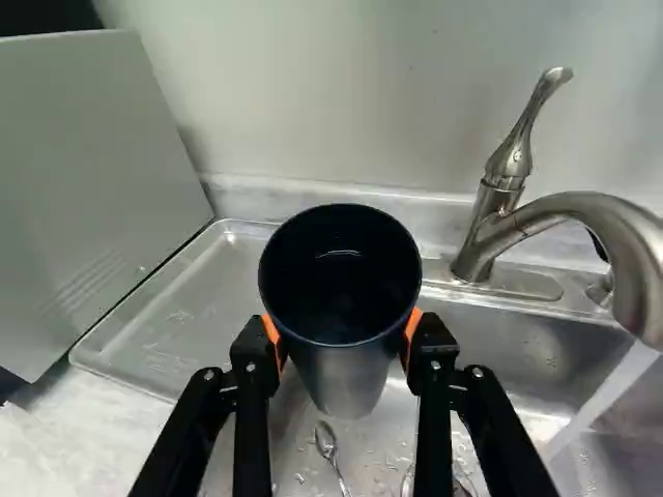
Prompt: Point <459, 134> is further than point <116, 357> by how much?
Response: About 2.2 inches

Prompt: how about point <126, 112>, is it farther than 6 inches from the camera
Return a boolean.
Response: True

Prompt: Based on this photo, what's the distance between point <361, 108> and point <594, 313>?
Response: About 17.3 inches

